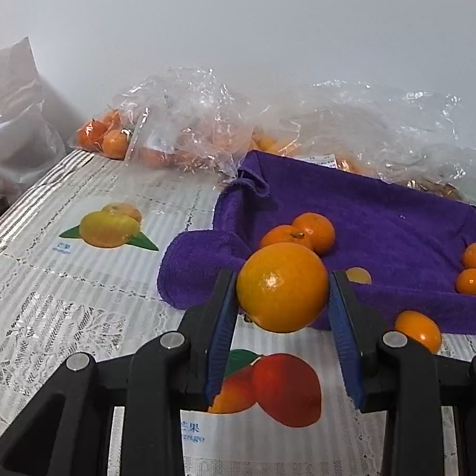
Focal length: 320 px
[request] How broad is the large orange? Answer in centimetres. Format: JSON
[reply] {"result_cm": 3.4}
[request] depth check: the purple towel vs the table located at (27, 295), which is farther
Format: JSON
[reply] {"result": "purple towel"}
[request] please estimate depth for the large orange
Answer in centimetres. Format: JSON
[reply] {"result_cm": 10.6}
